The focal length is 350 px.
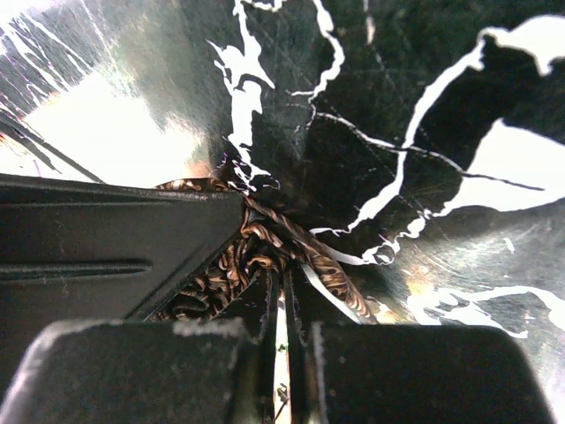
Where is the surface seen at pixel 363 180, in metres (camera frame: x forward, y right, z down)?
(0.071, 0.016, -0.007)

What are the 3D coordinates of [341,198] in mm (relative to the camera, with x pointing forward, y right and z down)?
(82, 13, -4)

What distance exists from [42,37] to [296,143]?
0.09 m

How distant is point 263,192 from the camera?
0.354 ft

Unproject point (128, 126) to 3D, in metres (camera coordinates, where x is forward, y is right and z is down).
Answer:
(0.132, -0.061, -0.034)

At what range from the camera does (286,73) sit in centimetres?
5.8

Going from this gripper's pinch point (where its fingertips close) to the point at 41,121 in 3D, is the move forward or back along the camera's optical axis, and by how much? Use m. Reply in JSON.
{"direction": "forward", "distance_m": 0.085}

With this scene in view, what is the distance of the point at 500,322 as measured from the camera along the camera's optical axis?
88 mm

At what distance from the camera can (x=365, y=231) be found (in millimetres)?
90

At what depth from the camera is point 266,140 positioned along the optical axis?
0.08m

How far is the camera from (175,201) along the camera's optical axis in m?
0.10

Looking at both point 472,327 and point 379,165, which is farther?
point 379,165

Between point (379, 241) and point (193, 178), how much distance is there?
2.94 inches

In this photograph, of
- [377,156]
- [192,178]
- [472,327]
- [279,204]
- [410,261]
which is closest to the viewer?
[472,327]

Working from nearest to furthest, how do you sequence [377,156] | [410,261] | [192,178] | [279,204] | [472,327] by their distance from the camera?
[472,327] → [377,156] → [410,261] → [279,204] → [192,178]

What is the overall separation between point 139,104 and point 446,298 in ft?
0.35

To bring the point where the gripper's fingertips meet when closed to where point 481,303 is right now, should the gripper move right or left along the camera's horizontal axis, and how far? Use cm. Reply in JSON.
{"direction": "right", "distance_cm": 5.0}

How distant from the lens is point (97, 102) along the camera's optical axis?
0.13 m

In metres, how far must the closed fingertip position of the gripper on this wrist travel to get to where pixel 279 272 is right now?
0.03

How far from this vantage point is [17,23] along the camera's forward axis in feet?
0.36

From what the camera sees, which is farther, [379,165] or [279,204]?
[279,204]

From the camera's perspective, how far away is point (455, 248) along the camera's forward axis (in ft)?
0.24

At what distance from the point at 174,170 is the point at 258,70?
0.09 metres

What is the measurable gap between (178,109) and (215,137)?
0.040 ft

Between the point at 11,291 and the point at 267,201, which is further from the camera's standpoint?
the point at 267,201

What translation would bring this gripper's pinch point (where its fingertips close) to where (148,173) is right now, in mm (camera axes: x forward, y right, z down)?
(30, -70, -41)

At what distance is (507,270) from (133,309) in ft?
0.29
